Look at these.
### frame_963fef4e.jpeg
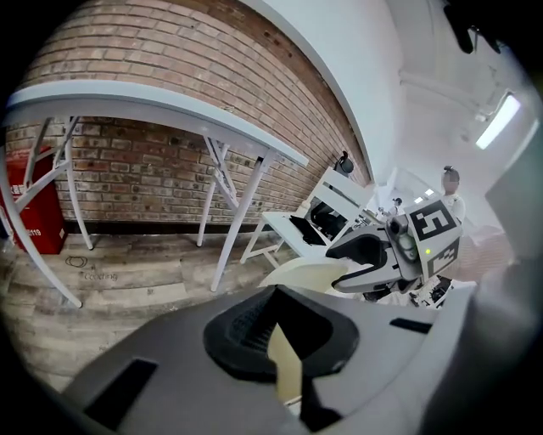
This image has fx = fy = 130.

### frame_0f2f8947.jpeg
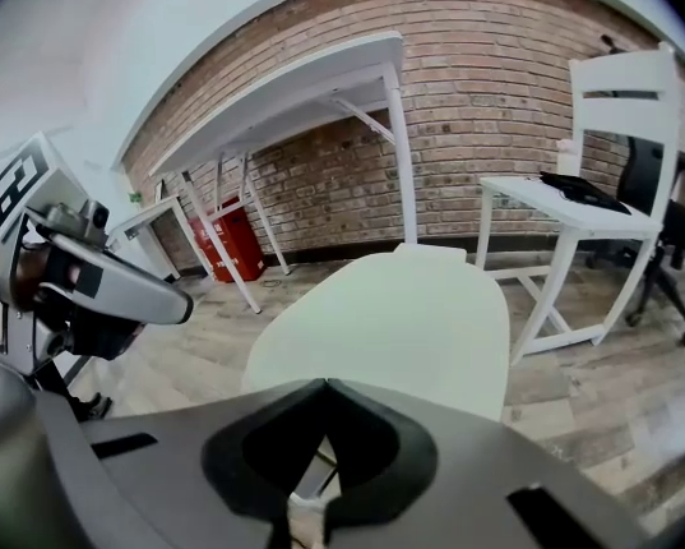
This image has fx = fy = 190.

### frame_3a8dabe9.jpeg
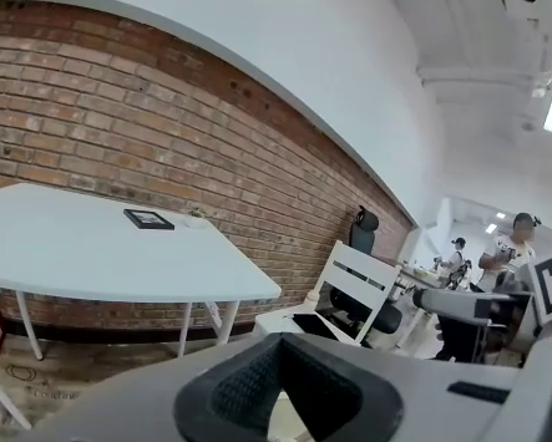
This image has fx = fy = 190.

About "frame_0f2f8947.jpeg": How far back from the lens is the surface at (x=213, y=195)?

108.1 centimetres.

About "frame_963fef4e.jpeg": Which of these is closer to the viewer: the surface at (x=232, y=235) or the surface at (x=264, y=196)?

The surface at (x=232, y=235).

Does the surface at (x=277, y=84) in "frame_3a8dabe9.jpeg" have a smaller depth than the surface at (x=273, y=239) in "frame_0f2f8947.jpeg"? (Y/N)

Y.

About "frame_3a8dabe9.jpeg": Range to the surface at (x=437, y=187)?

237.7 centimetres.

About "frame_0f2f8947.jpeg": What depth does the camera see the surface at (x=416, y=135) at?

70.0 centimetres.

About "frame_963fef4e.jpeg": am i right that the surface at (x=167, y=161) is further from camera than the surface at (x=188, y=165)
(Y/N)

N.

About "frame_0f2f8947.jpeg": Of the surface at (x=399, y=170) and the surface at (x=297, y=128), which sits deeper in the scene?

The surface at (x=297, y=128).

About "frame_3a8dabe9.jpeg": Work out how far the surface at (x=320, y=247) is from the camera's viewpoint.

137.8 centimetres.

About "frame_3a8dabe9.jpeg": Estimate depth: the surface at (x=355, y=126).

103.2 centimetres.

